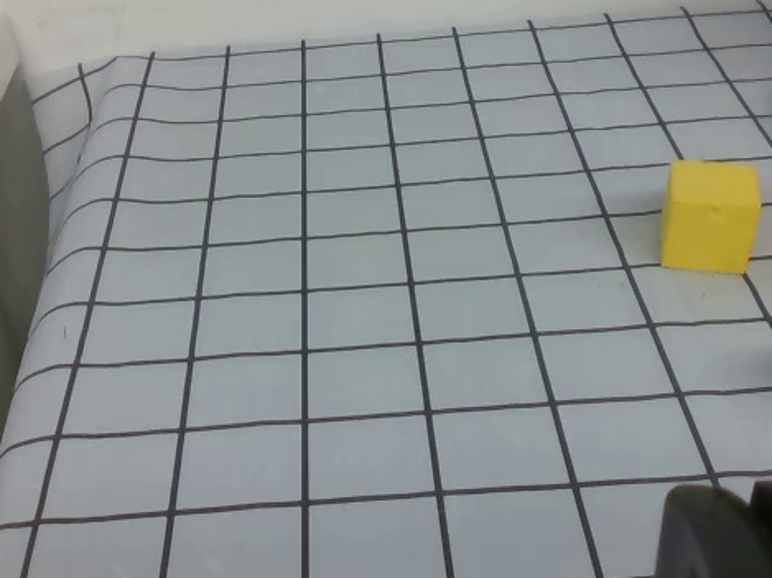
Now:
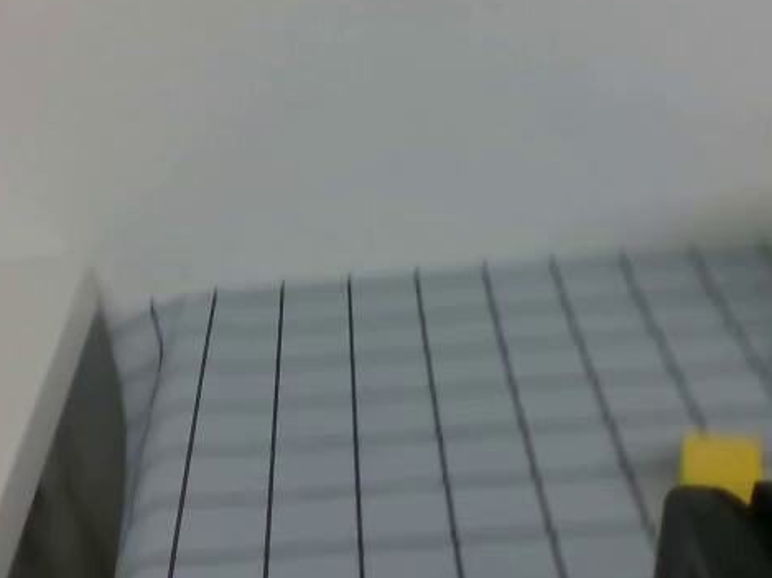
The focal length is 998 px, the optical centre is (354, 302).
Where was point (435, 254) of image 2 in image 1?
[399, 14]
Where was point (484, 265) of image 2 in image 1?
[453, 29]
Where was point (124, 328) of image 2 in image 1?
[48, 88]
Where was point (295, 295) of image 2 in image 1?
[242, 57]
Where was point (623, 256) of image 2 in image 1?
[606, 20]
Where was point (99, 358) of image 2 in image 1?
[20, 124]
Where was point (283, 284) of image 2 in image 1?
[229, 47]
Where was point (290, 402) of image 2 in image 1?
[234, 158]
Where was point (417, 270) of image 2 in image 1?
[379, 35]
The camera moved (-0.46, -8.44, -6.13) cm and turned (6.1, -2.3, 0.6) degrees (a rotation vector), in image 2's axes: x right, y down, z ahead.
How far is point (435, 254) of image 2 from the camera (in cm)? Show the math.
In image 1: (399, 14)
Lens distortion: small
With the camera's turn undone = (399, 14) rotated by (-6.1, 2.3, -0.6) degrees = (435, 125)
Shift in y = 125 - 254 = -129 px
Pixels from centre = 125 - 302 = -177 px
Depth = (focal length × move down - pixels from centre × move ahead) / shift = (998 × (-8.44) - (-177) × (-6.13)) / (-129) = (-8423.12 - 1085.01) / (-129) = -9508.13 / (-129) = 73.7 cm
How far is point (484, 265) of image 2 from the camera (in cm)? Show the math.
In image 1: (453, 29)
Lens distortion: small
With the camera's turn undone = (453, 29) rotated by (-6.1, 2.3, -0.6) degrees = (489, 138)
Shift in y = 138 - 265 = -127 px
Pixels from centre = 138 - 302 = -164 px
Depth = (focal length × move down - pixels from centre × move ahead) / shift = (998 × (-8.44) - (-164) × (-6.13)) / (-127) = (-8423.12 - 1005.32) / (-127) = -9428.44 / (-127) = 74.2 cm
